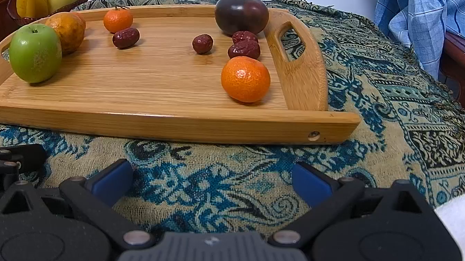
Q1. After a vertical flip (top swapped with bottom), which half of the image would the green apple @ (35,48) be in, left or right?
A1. left

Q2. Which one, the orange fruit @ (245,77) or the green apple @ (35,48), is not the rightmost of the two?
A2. the green apple

